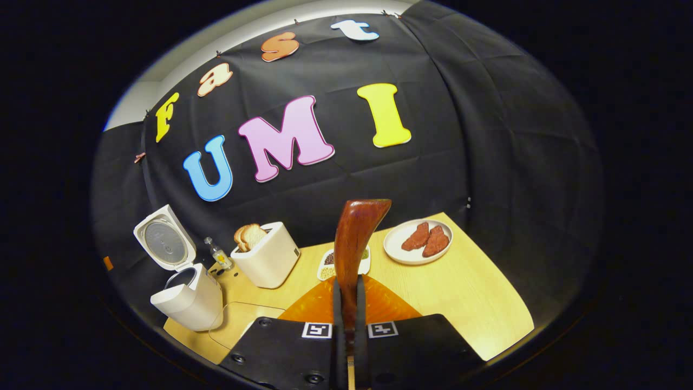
The picture puts the spot at pixel 289,227 at a depth of 74.0 centimetres.
Depth comparison of the spot at pixel 437,279 and the spot at pixel 308,235: the farther is the spot at pixel 308,235.
Of the spot at pixel 303,300 and the spot at pixel 489,225, the one with the larger depth is the spot at pixel 489,225.
In camera coordinates, the spot at pixel 456,207 has a depth of 74.4 centimetres.
The spot at pixel 308,235 and the spot at pixel 437,279 sit about 58.4 centimetres from each other.
The distance from the camera to the spot at pixel 318,154 comes out to 65.0 centimetres.
